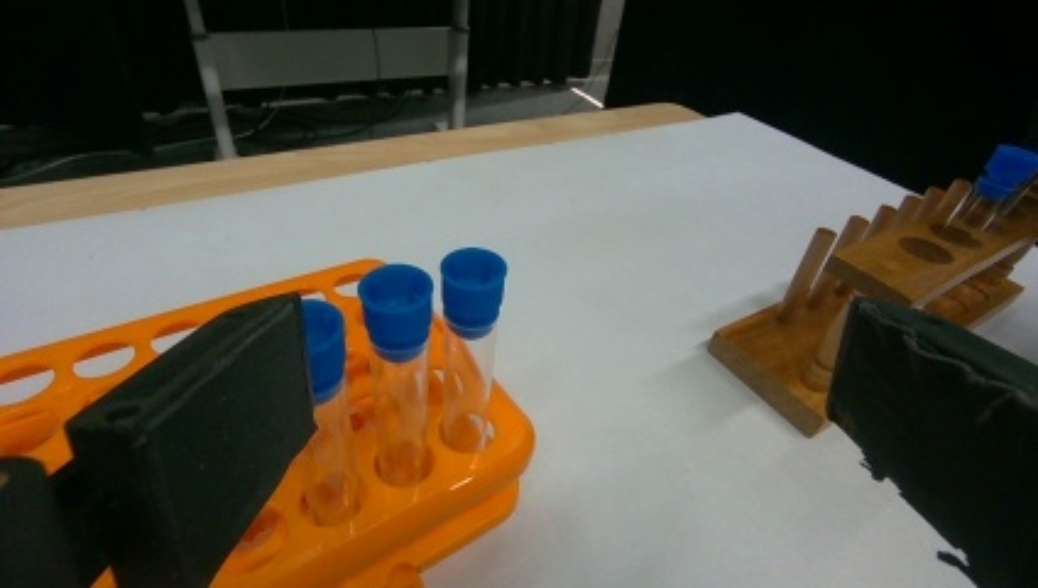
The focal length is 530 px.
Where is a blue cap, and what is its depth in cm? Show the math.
Pixel: (395, 287)
Edges: (395, 265), (395, 361)
Span in pixels = 361 − 265 = 96 px
Physical span ≈ 2.2 cm
Distance = focal length × physical span ÷ span in pixels = 530 × 2.2 ÷ 96 = 12.1 cm
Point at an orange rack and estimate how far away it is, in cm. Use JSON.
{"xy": [412, 525], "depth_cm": 15.5}
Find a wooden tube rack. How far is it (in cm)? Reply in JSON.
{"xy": [907, 258], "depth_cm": 22.2}
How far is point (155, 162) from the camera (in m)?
1.617
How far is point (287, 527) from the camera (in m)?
0.142
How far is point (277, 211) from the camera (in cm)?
34.9
